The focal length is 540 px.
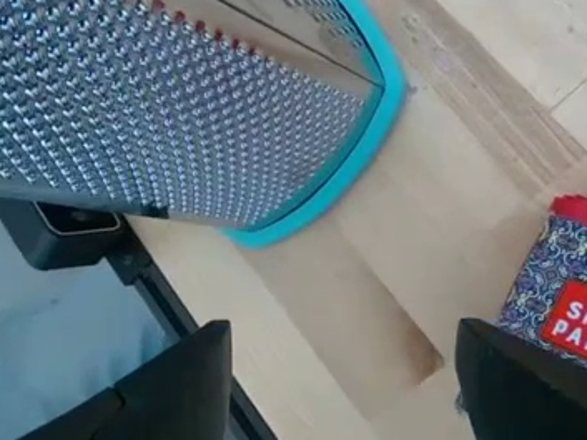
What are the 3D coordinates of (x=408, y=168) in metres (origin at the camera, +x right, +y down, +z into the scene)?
(0.049, -0.022, 0.230)

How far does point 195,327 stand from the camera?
276 millimetres

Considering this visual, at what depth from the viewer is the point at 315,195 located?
236 mm

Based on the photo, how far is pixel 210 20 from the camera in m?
0.14

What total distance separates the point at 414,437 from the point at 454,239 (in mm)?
88

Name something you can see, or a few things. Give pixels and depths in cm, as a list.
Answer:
- teal-and-grey grater [122,97]: 13.0 cm

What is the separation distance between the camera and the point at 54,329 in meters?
0.58

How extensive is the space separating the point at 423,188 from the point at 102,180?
13.3 cm

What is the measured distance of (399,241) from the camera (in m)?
0.23

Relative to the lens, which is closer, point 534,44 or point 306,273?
point 534,44

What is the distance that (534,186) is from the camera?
20.9 centimetres

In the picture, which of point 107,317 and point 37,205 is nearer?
point 37,205

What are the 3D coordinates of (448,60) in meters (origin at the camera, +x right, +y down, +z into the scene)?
(0.063, -0.065, 0.223)

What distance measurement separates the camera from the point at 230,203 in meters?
0.21

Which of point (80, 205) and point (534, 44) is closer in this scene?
point (80, 205)

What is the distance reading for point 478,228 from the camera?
8.59 inches

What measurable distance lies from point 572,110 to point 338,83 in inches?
3.53

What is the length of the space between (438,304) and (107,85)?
0.16m
